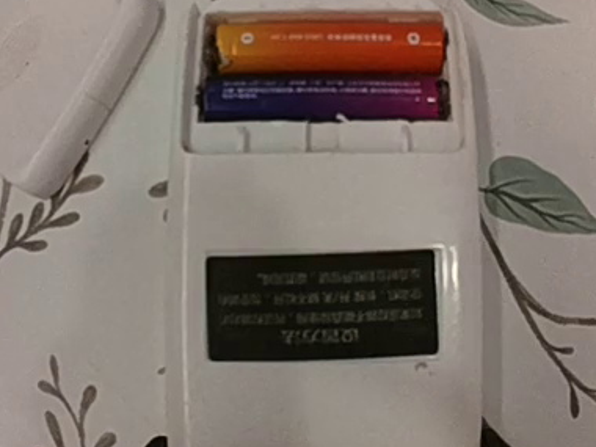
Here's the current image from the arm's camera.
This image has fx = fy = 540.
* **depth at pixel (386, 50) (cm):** 9.2
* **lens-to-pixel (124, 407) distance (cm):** 10.1
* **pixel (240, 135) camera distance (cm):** 8.9
